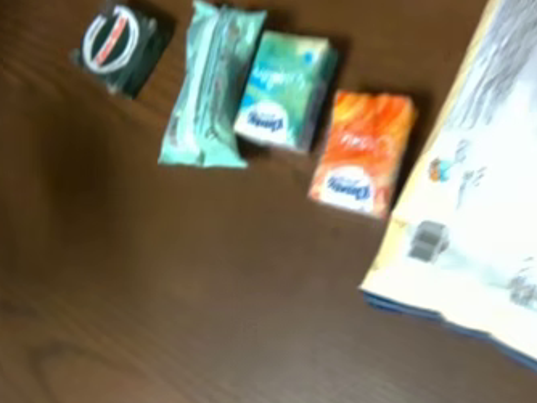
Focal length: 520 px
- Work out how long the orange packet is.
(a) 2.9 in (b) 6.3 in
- (a)
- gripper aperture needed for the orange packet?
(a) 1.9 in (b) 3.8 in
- (a)
